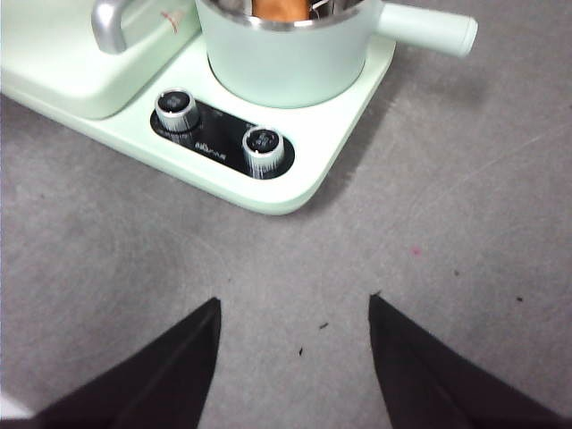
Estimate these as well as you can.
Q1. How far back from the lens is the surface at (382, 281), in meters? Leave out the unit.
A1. 0.345

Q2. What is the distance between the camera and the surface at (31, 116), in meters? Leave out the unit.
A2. 0.428

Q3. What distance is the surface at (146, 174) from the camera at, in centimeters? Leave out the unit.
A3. 39.5

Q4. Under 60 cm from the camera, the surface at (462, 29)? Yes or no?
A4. Yes

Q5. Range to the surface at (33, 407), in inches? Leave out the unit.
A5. 11.6

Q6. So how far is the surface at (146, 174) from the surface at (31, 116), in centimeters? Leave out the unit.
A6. 15.2

